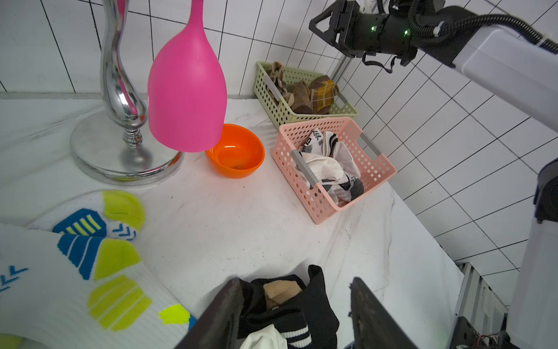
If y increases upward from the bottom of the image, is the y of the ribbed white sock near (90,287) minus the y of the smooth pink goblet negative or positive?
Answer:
Negative.
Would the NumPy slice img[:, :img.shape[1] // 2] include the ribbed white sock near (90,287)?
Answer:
Yes.
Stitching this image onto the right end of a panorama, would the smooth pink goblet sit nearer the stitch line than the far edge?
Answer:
Yes.
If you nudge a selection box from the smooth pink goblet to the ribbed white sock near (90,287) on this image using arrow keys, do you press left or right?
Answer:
Left.
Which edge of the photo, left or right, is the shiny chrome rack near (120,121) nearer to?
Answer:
Left.
